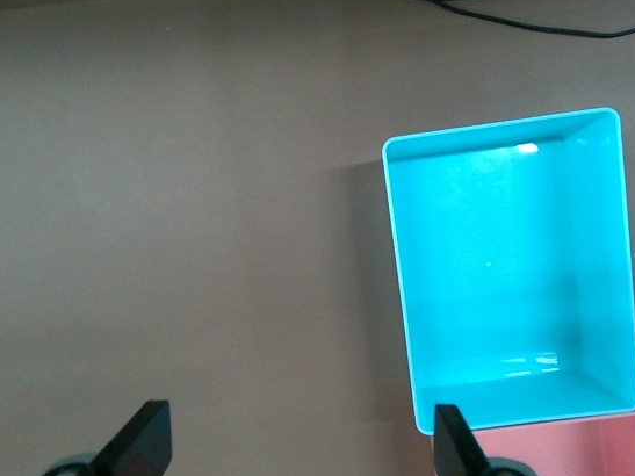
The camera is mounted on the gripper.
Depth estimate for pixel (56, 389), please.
From the viewpoint of this photo, pixel (56, 389) is 60.8 cm away.

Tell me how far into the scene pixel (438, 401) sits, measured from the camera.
The distance from the camera to pixel (438, 401) is 53.1 cm.

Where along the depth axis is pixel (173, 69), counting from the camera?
The distance from the camera to pixel (173, 69) is 57.0 cm.

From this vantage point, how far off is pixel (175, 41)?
Pixel (175, 41) has a depth from the camera of 56.8 cm.

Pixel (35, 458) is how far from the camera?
The camera sees pixel (35, 458) at a depth of 61.6 cm.

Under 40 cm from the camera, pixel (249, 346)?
no

